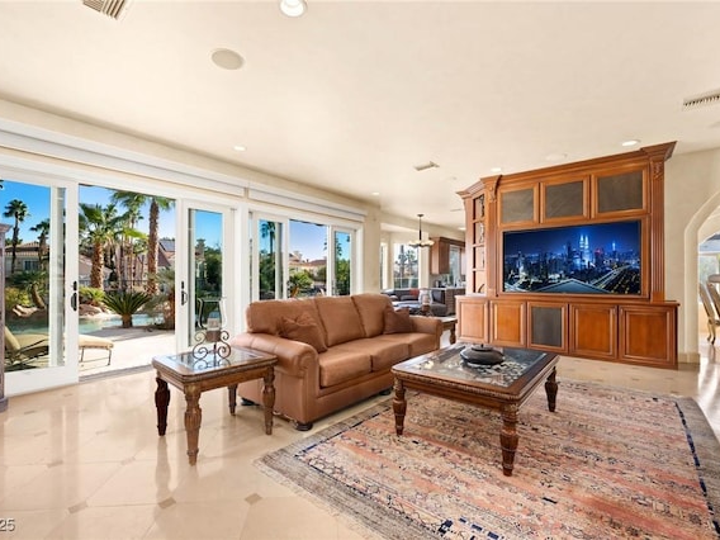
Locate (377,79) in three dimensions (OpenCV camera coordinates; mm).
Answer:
(127, -1491, 2690)

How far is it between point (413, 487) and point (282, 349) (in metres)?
1.25

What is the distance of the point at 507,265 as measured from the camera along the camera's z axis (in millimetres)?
5457

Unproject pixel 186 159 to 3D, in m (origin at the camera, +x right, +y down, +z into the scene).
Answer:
(-2.15, -1.37, 4.17)

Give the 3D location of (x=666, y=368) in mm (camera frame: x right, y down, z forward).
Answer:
(3633, 1169, 4223)

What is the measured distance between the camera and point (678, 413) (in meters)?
2.87

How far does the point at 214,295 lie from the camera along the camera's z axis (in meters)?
4.67

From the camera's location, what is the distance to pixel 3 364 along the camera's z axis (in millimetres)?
2813

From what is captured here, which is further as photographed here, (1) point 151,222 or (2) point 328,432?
(1) point 151,222

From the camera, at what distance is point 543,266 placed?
514cm

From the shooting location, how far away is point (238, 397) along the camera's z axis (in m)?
3.16

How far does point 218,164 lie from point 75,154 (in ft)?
5.05

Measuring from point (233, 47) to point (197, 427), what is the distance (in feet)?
8.12

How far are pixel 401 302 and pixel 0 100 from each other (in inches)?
297

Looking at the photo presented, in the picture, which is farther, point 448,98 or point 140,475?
point 448,98

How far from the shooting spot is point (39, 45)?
2.22m

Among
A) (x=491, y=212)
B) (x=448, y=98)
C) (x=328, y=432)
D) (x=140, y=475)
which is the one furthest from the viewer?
(x=491, y=212)

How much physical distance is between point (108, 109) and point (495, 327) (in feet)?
18.2

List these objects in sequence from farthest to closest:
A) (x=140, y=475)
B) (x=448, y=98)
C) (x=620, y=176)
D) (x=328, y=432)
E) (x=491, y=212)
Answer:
(x=491, y=212)
(x=620, y=176)
(x=448, y=98)
(x=328, y=432)
(x=140, y=475)

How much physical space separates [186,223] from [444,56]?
3537 mm

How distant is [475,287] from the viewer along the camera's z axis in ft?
19.9

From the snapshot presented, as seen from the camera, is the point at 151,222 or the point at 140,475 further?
the point at 151,222

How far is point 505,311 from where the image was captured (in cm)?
535
